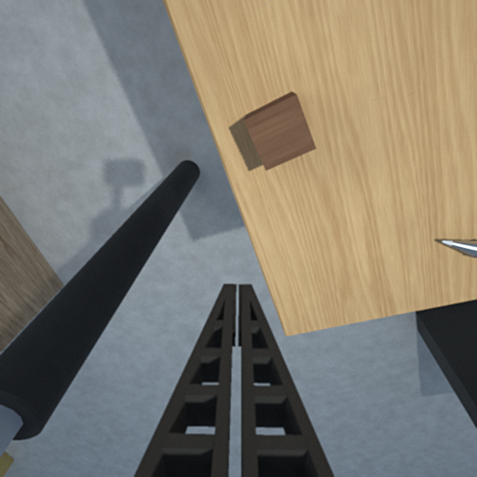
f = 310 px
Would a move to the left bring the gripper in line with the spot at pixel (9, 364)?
yes
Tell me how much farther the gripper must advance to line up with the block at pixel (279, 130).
0.078 m
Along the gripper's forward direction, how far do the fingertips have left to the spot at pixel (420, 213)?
0.103 m
